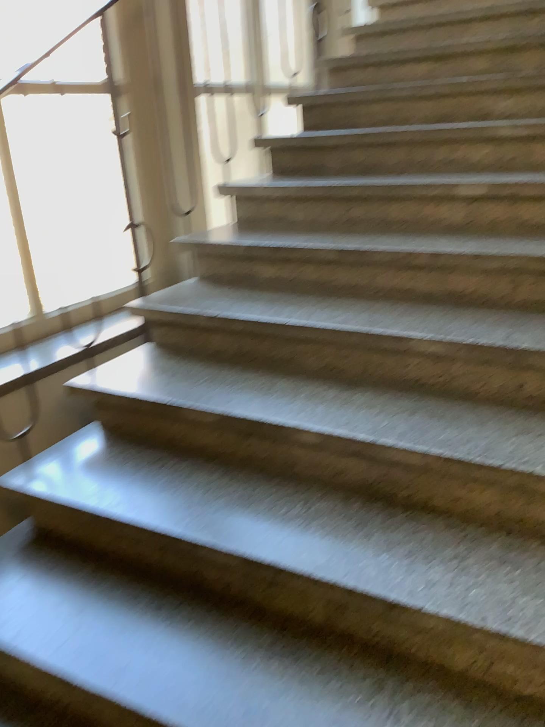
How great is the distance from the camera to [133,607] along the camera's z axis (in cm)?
141

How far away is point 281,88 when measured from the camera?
3230mm

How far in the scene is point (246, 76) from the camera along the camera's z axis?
3.59 meters

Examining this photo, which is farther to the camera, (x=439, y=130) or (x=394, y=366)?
(x=439, y=130)

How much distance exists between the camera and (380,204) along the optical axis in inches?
84.8

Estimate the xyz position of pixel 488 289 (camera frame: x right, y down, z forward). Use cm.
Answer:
(65, -20, 182)

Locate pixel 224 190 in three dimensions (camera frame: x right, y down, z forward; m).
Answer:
(-0.19, -0.67, 2.44)

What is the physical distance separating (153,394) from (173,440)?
146mm

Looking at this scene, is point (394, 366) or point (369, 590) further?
point (394, 366)

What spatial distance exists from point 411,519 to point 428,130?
164cm

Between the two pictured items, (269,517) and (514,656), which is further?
(269,517)

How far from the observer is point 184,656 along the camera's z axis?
1277 millimetres

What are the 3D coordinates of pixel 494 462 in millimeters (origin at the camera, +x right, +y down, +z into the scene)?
(481, 232, 1305)

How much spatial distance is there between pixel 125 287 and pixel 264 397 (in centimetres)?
122

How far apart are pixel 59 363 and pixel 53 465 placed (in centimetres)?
47

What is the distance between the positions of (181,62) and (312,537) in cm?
210

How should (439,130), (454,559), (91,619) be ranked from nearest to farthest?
(454,559) < (91,619) < (439,130)

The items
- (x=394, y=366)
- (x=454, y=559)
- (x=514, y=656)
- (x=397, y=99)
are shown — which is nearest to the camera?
(x=514, y=656)

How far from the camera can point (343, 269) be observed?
202 centimetres

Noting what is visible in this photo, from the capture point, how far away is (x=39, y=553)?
1.62 meters

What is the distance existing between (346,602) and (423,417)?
0.50 metres

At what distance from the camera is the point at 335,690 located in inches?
47.0

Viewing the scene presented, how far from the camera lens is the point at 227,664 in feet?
4.11
